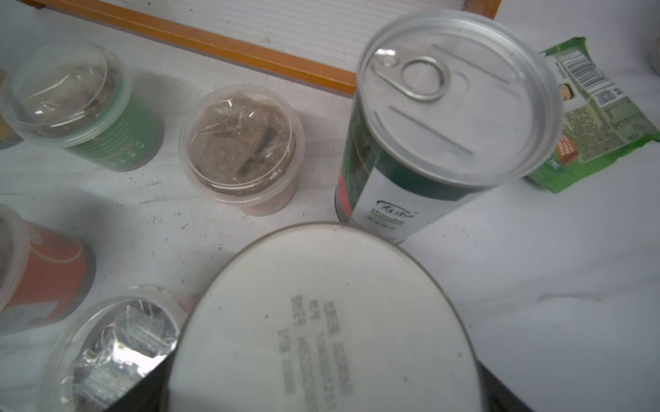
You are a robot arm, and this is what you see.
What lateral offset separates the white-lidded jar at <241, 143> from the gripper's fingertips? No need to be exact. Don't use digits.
two inches to the left
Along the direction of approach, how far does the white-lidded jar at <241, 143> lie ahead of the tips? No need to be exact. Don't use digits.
four inches
